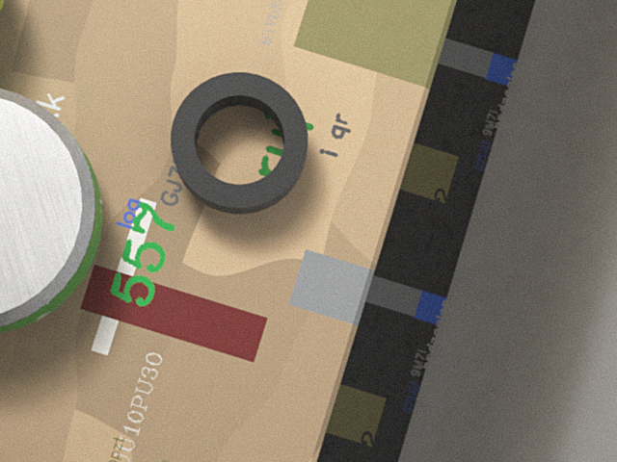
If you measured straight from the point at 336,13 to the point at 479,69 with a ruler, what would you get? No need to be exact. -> 93 cm
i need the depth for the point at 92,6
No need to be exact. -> 56 cm
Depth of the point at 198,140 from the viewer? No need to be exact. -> 55 cm
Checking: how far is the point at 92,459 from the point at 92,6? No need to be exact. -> 17 cm
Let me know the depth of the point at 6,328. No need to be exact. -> 53 cm
